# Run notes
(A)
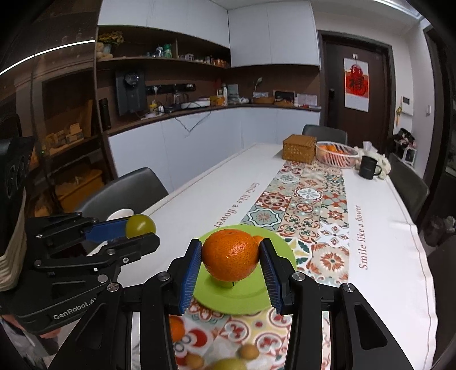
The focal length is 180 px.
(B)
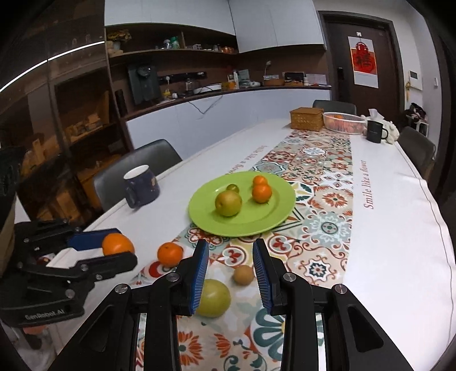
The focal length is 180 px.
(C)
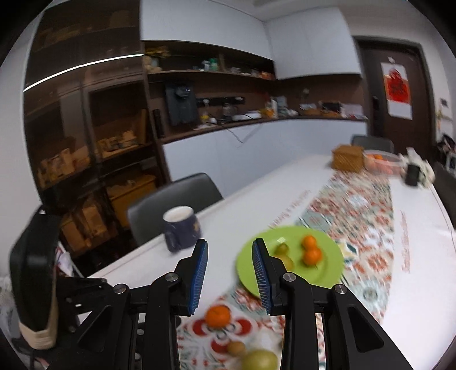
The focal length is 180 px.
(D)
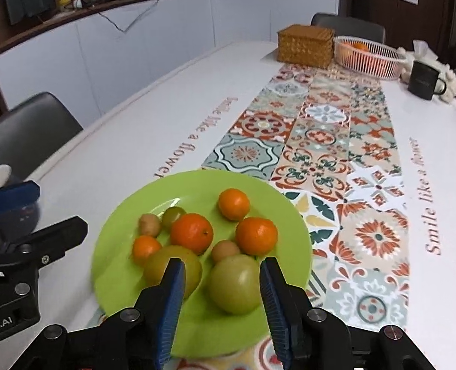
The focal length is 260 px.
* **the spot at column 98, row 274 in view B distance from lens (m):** 0.091
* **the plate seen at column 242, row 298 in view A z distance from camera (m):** 0.259
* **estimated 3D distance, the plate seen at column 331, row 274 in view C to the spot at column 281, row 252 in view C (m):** 0.115
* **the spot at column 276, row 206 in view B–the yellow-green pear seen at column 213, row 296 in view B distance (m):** 0.211
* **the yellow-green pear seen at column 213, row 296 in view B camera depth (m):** 0.171
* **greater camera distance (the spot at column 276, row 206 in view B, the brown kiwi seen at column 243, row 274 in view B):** spot at column 276, row 206 in view B
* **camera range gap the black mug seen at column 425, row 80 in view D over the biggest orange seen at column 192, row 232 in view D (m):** 0.301
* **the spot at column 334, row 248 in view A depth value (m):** 0.347
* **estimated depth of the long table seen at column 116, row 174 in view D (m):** 0.371
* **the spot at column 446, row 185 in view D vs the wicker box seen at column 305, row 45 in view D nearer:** spot at column 446, row 185 in view D
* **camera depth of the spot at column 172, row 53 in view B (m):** 1.167
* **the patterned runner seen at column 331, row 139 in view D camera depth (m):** 0.410
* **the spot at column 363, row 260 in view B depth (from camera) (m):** 0.199
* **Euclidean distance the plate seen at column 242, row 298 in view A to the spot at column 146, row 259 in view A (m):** 0.234
